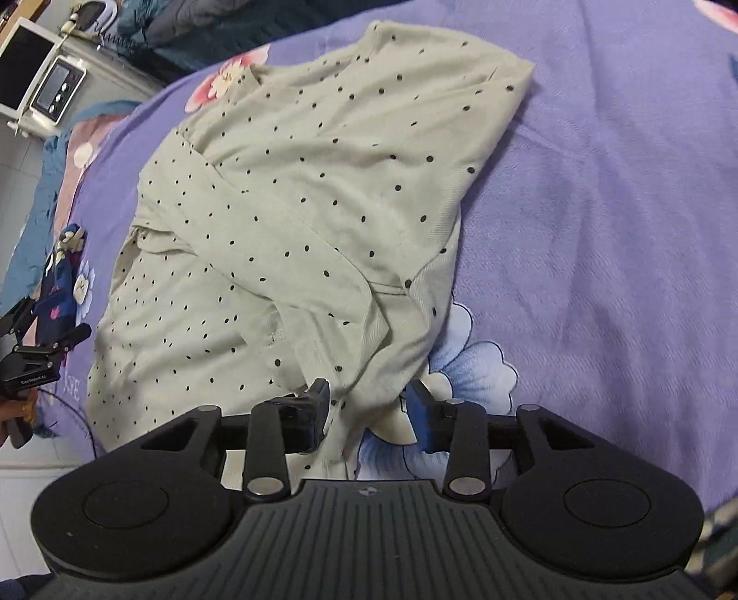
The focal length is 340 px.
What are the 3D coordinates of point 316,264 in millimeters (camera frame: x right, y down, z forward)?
(-31, -22, 203)

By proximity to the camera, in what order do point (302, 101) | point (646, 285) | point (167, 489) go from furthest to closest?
point (302, 101)
point (646, 285)
point (167, 489)

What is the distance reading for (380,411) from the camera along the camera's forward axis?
0.502 ft

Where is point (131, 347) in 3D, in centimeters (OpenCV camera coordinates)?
(-24.1, 4.6, 28.7)

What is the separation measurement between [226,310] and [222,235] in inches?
2.33

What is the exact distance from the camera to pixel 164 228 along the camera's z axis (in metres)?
0.29

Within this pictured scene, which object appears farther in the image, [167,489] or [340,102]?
[340,102]

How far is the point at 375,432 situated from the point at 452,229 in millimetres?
114

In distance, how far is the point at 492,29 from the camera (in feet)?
0.63

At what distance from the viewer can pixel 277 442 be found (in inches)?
2.84

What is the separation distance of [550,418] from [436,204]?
0.442 ft

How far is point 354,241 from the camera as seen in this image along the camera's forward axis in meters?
0.20

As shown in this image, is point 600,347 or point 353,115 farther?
point 353,115

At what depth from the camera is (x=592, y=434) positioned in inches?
2.65

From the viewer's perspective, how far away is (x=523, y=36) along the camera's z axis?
0.18 meters

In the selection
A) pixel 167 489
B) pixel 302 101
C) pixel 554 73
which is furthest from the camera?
pixel 302 101

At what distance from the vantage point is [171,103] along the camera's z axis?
448mm

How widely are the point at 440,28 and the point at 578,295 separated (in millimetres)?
229

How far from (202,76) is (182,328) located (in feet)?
1.42

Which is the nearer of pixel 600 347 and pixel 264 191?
pixel 600 347

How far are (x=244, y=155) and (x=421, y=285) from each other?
0.20m

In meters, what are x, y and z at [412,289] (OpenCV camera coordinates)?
(0.022, -0.006, 0.175)

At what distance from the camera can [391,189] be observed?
0.651 feet
